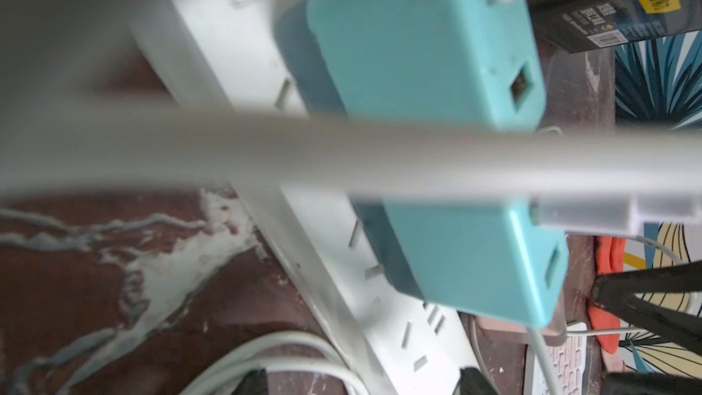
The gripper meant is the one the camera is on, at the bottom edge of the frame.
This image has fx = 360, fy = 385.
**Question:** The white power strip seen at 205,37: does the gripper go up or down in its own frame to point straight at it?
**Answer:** up

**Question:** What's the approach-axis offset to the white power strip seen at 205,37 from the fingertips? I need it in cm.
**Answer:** 1.4 cm

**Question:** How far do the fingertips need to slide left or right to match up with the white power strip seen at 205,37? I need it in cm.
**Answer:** 3.2 cm to the left

